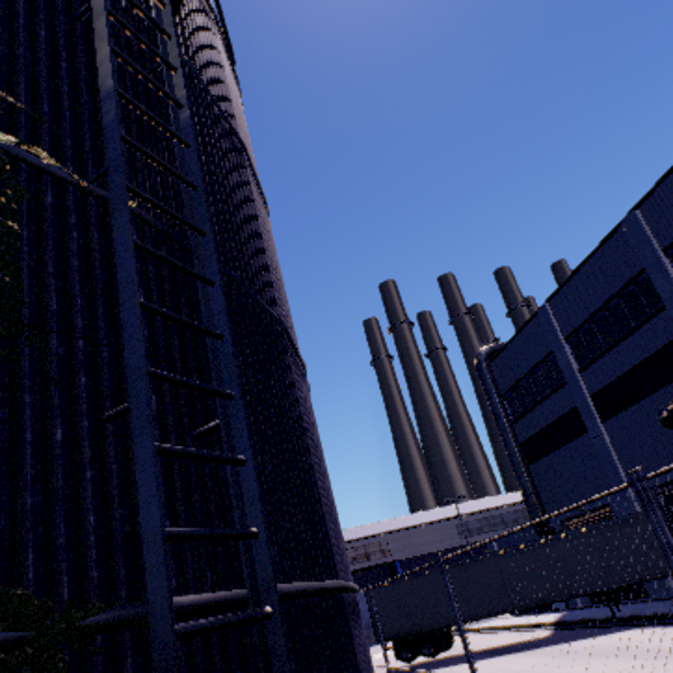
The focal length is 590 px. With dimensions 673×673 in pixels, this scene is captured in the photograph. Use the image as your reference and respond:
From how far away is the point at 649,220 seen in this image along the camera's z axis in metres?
25.1

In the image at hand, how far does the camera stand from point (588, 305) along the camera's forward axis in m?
29.5

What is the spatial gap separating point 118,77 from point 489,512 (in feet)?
196

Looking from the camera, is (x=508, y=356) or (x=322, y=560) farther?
(x=508, y=356)

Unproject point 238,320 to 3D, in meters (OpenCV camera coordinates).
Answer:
(-0.99, -0.16, 5.95)

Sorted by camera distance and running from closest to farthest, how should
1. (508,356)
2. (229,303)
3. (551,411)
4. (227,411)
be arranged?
(227,411)
(229,303)
(551,411)
(508,356)

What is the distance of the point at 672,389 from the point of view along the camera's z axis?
25.3 metres

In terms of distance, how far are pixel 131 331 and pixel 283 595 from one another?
2.44 meters

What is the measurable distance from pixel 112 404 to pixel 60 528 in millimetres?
897

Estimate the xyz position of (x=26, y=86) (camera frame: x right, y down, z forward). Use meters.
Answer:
(-2.39, -1.92, 4.52)

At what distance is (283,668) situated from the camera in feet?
12.3

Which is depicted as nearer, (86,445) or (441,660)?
(86,445)

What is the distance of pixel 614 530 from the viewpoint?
2447cm

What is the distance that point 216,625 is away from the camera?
3.39 meters

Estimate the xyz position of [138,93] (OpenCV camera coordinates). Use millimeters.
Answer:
(-1974, -2411, 5856)

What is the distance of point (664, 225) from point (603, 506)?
14.7m

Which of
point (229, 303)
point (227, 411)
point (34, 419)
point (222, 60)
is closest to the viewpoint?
point (34, 419)

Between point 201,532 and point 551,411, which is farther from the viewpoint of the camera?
point 551,411

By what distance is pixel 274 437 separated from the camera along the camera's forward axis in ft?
18.9

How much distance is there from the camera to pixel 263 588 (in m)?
3.96

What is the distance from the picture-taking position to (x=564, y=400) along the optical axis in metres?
32.5

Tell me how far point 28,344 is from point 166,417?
1108 mm

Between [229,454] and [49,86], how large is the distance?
3.29 metres
